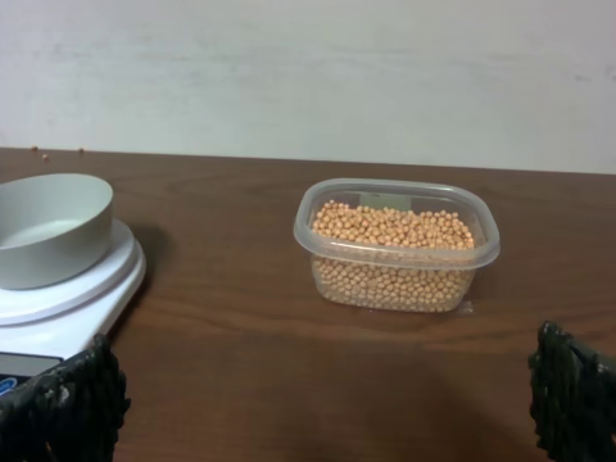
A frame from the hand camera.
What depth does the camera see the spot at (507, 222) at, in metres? 0.468
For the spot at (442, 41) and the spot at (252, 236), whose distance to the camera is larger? spot at (442, 41)
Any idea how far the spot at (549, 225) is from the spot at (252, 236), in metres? 0.333
